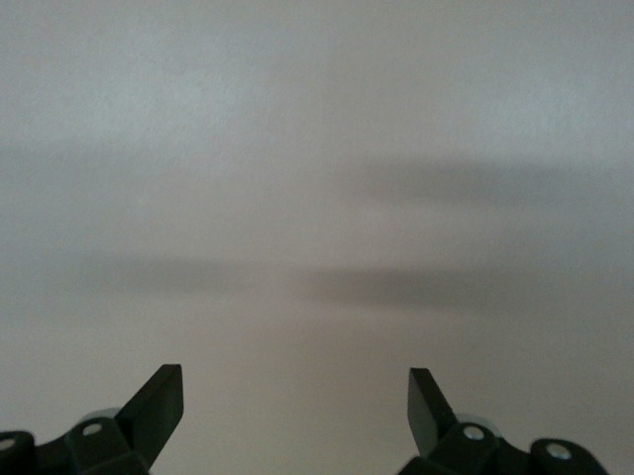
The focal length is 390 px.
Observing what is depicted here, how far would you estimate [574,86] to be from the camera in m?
0.283

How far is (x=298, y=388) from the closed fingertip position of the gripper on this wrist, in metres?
0.205

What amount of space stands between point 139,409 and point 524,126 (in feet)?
1.009

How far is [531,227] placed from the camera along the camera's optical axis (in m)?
0.311

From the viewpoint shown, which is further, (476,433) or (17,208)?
(17,208)

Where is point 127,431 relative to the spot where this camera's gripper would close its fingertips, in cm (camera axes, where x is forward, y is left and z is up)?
(-4.9, 4.8, 0.5)

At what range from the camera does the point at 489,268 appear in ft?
1.054

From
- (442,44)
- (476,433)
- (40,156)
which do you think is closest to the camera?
(476,433)

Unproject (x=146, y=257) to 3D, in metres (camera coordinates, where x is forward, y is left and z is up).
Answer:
(0.325, 0.148, -0.014)

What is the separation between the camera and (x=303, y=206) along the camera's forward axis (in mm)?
311

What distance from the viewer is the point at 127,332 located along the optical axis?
0.345 meters

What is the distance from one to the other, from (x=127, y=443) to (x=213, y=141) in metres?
0.237

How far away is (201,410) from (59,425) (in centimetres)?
14.3

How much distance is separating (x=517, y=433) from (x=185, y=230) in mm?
360

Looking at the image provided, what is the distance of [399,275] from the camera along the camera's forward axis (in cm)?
32.4

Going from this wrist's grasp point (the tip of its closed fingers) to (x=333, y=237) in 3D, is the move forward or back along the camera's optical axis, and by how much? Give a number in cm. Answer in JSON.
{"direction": "forward", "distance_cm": 15.2}

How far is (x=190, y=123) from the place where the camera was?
0.970ft

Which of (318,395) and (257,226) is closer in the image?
(257,226)

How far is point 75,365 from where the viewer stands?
0.355 meters

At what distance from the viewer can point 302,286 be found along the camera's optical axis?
329 mm

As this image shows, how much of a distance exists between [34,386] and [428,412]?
0.399 m

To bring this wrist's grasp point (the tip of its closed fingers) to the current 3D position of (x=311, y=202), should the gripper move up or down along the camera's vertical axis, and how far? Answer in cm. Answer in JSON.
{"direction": "up", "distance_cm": 9.4}

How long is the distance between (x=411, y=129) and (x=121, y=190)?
0.237 metres

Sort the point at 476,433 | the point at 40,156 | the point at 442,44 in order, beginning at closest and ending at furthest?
the point at 476,433 → the point at 442,44 → the point at 40,156

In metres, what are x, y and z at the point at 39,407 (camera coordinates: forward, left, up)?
(0.369, 0.272, -0.160)

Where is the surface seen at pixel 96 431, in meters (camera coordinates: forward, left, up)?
(0.106, 0.062, -0.053)

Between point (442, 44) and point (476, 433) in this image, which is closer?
point (476, 433)
